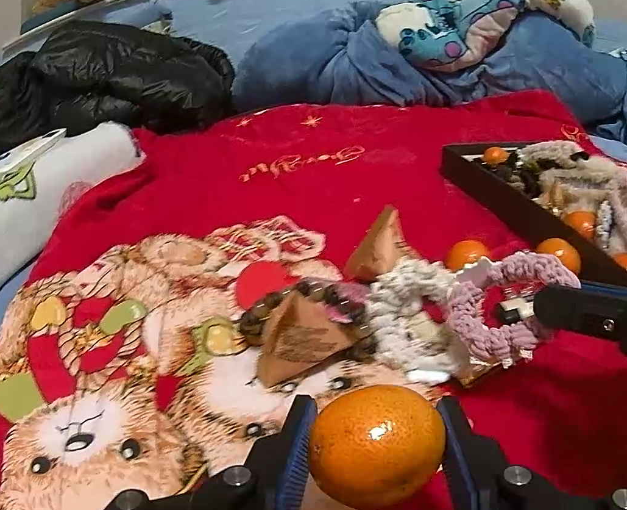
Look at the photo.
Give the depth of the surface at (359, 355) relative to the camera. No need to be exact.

21 centimeters

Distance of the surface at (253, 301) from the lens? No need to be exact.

26 centimeters

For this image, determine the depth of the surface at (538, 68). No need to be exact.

63 centimeters

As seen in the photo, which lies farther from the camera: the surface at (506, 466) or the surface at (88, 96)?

The surface at (88, 96)

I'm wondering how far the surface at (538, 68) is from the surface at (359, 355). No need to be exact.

78 centimeters

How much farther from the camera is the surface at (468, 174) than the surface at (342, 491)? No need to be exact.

30 centimeters

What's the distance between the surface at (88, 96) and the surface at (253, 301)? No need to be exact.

65 centimeters

